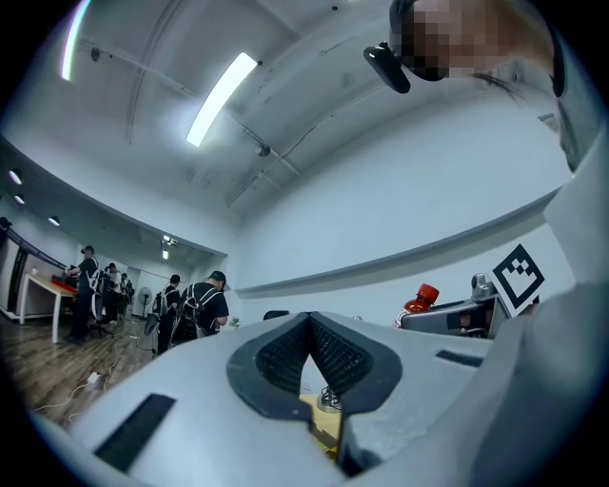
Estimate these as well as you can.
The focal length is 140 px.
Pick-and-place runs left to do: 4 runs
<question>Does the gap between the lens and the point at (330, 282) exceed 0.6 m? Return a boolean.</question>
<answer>true</answer>
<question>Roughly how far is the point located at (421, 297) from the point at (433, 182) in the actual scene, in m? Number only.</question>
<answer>1.25</answer>
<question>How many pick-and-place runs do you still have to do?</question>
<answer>4 runs</answer>
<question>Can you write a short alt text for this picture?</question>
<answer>Fisheye view past a gripper's dark jaws into a bright workspace where people are standing.</answer>
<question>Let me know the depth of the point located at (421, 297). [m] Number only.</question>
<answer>0.17</answer>
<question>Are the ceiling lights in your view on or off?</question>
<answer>On</answer>
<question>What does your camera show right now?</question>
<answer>A wide, curved view of a white-walled room with several people in dark clothes and caps at the left, a grey gripper with black jaws in front, and a black-and-white square marker at the right.</answer>
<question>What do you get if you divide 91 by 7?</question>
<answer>13</answer>
